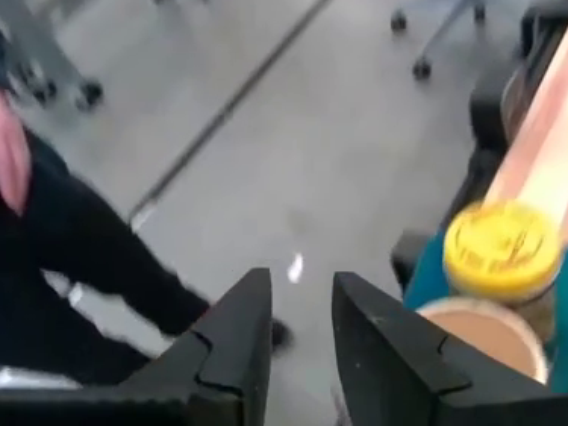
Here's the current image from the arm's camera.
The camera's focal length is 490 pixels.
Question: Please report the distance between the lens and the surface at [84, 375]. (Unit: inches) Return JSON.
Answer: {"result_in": 36.3}

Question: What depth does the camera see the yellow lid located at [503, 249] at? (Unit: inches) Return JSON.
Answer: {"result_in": 9.0}

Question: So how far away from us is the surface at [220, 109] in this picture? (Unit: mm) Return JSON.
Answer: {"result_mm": 2257}

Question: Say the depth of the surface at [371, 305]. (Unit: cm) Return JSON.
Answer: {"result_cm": 8.5}

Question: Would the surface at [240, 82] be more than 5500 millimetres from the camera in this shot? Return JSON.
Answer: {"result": false}

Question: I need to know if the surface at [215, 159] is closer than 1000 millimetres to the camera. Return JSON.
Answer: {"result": false}

